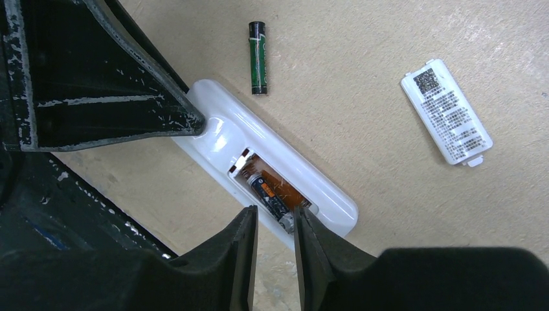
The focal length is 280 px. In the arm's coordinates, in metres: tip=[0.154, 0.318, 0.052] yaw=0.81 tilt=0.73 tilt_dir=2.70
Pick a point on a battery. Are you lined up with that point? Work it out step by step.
Battery: pixel (257, 61)
Going straight down, the gripper lands at: (285, 199)
Offset right in the image ≈ -0.019 m
Offset up in the image ≈ 0.081 m
Image right, in the arm's axes = (cos(yaw), sin(yaw)) = (cos(0.81), sin(0.81)) = (0.689, 0.724)
Image up, in the arm's axes = (-sin(yaw), cos(yaw)) = (-0.724, 0.689)
Move = offset right × image right + offset up × image up = -0.019 × (0.689, 0.724) + 0.081 × (-0.724, 0.689) = (-0.072, 0.042) m
Target = tip + move = (0.154, 0.318) + (-0.072, 0.042) = (0.082, 0.360) m
Distance to move = √((-0.072)² + 0.042²) = 0.083 m
Lined up (within 0.02 m)? 0.083 ≥ 0.02, so no
